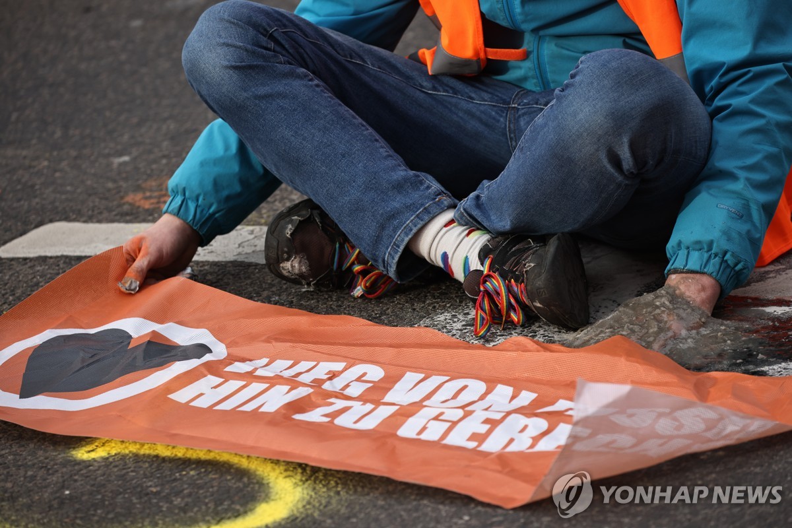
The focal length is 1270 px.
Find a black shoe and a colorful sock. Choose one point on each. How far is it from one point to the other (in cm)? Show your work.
Black shoe: at (319, 253), depth ≈ 219.6 cm
Colorful sock: at (449, 245), depth ≈ 202.5 cm
Gap in the image plane ≈ 21.7 cm
Depth gap = 219.6 - 202.5 = 17.1 cm
Total distance = sqrt(gap in the image plane^2 + depth gap^2) = sqrt(21.7^2 + 17.1^2) = 27.6 cm
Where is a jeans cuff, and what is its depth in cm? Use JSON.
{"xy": [397, 249], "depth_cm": 203.7}
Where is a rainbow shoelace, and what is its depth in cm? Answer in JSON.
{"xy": [497, 301], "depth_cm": 198.3}
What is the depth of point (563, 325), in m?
1.943
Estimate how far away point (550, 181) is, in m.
1.895
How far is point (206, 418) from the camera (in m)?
1.732
